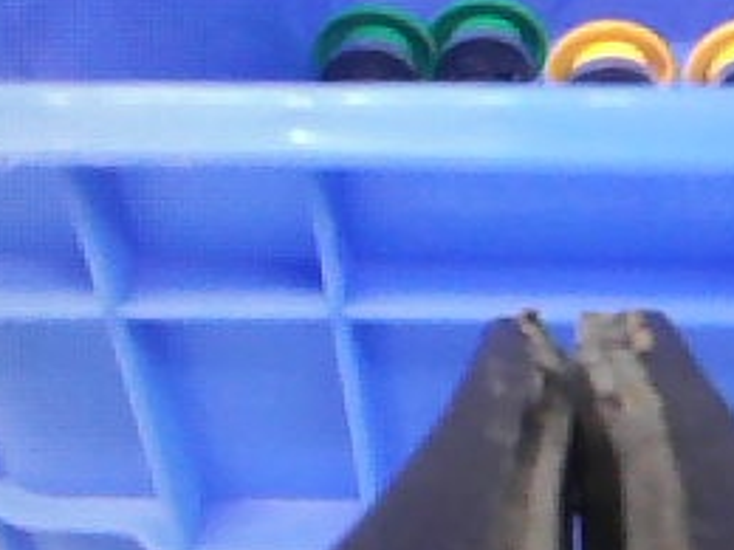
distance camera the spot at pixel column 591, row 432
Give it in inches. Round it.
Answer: Around 4 inches
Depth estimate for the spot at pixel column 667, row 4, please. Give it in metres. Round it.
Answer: Around 0.46 metres
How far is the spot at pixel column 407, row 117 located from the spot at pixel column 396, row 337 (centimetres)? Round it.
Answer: Around 3 centimetres
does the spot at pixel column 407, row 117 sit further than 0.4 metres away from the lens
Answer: Nope
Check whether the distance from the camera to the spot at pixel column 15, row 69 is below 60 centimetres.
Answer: Yep
